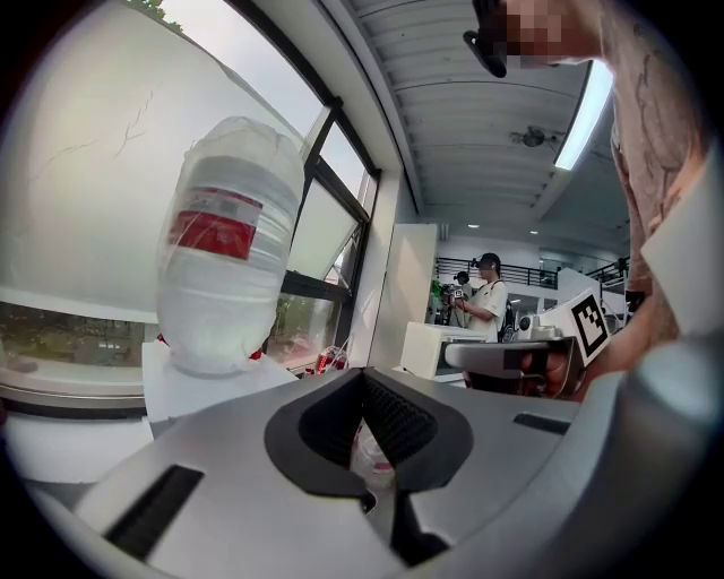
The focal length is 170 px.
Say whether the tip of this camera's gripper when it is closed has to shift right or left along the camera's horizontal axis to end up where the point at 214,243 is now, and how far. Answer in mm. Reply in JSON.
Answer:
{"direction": "left", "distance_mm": 219}

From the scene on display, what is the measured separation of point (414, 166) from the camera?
1860mm

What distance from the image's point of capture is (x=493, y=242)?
4.43 m

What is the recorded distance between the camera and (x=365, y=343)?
60.33 inches

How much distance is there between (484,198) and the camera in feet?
7.33

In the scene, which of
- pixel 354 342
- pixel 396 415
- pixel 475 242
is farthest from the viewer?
pixel 475 242

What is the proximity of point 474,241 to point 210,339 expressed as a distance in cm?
596.5

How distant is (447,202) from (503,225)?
1263 millimetres

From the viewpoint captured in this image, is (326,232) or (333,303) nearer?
(326,232)

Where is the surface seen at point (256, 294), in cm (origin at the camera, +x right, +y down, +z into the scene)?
(-17.7, 1.4, 26.3)

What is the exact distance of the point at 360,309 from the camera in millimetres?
1624

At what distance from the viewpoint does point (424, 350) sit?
0.75 metres

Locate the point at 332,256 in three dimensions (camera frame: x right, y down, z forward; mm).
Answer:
(-262, -272, 1499)

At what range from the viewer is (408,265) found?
4.926ft

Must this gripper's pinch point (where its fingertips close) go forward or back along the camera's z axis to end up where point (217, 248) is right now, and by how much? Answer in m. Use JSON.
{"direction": "forward", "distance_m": 0.092}

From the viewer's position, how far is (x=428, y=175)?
2154 mm

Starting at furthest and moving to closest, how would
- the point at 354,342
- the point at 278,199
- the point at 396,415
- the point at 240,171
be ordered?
the point at 354,342
the point at 278,199
the point at 240,171
the point at 396,415

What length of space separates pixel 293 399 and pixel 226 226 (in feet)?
0.85

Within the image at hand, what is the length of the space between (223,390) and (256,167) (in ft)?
1.21

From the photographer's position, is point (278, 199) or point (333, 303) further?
point (333, 303)

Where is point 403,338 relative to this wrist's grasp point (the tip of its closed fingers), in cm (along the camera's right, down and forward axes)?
(34.8, 39.1, 128.8)

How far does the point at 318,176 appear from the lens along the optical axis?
1.08 m

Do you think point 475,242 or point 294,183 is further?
point 475,242

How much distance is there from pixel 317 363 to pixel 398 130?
90.39 inches

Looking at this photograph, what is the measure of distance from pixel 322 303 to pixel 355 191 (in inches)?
48.92

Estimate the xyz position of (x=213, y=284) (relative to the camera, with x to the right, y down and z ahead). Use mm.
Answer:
(-215, -3, 203)

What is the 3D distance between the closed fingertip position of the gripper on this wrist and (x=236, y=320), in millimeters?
240
